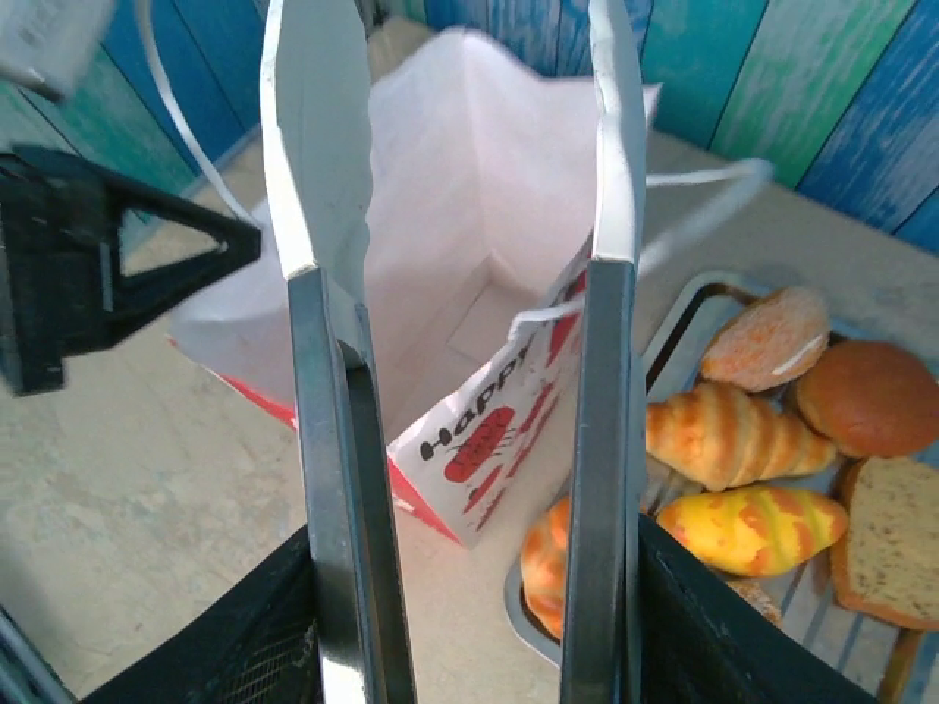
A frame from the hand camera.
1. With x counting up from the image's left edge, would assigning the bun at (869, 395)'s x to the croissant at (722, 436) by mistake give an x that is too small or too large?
too large
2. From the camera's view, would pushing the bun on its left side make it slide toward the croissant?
no
